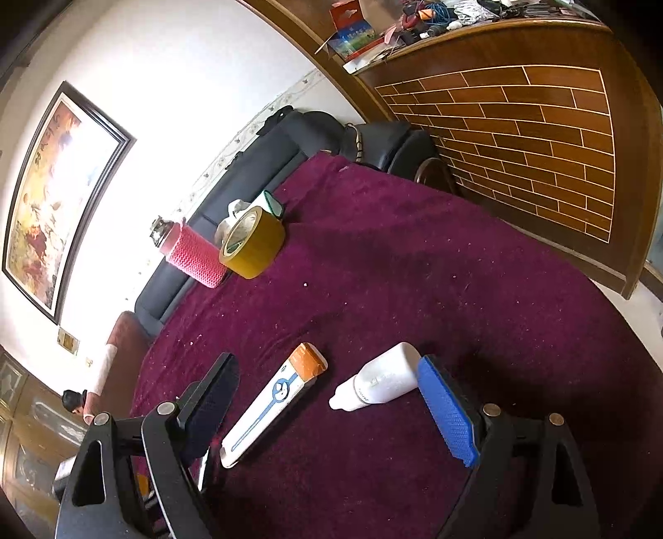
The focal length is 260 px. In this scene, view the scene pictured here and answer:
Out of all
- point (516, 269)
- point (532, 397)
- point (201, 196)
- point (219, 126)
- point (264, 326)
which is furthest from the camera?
point (201, 196)

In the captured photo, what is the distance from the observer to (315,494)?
12.6 centimetres

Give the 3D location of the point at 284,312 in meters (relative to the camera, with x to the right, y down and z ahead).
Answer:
(-0.045, 0.028, 0.265)

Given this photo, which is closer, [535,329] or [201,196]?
[535,329]

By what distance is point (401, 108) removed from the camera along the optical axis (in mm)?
840

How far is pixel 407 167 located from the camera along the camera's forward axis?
0.881m

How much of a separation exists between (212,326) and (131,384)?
1.491m

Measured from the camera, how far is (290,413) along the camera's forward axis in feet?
0.597

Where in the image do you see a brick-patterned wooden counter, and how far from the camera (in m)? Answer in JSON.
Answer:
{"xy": [517, 145], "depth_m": 0.473}

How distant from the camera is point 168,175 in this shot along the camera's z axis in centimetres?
128.3

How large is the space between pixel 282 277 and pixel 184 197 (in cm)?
150.5

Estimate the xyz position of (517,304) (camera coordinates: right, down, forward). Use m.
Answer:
(0.105, 0.010, 0.112)

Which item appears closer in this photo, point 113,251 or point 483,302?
point 483,302

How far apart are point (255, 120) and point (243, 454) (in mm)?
1661

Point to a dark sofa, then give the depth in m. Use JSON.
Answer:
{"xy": [248, 178], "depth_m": 1.276}

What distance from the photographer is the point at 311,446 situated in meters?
0.152

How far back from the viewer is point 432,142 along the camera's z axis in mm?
851

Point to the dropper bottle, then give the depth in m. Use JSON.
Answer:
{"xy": [379, 383], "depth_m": 0.127}

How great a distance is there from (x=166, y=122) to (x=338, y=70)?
42.29 inches

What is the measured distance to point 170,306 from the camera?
4.722 feet

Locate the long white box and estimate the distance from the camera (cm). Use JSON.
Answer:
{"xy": [269, 410], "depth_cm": 17.8}
